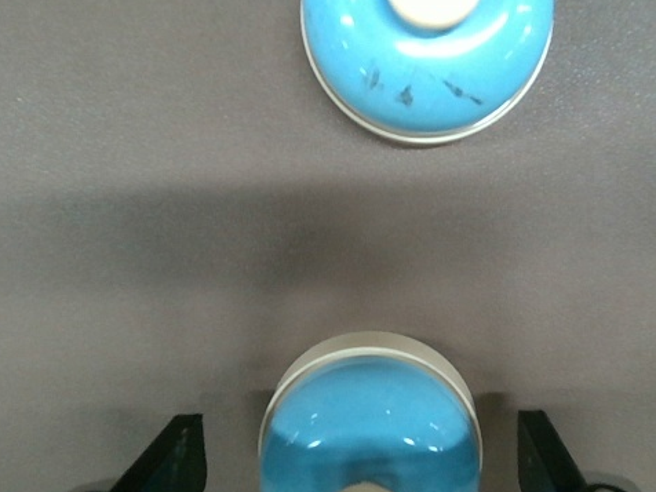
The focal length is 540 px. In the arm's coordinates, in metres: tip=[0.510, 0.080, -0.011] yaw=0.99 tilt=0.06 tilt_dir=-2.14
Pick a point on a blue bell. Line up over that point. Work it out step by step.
Blue bell: pixel (368, 448)
Where the gripper would land: (360, 422)
Offset right in the picture ≈ 0.007 m
Offset up in the picture ≈ 0.013 m (measured parallel to the ground, though from here the point appears below the landing spot)
Picture right, in the arm's axes = (cos(yaw), sin(yaw)) = (cos(0.99), sin(0.99)) = (0.549, 0.836)
Picture up, in the arm's axes = (-sin(yaw), cos(yaw)) = (-0.836, 0.549)
Move = offset right × picture right + offset up × picture up = 0.007 × (0.549, 0.836) + 0.013 × (-0.836, 0.549) = (-0.007, 0.013) m
Target = tip + move = (0.510, 0.080) + (-0.007, 0.013) = (0.503, 0.093) m
Length of the move = √((-0.007)² + 0.013²) = 0.015 m
Already lined up (within 0.02 m)? 0.015 < 0.02, so yes
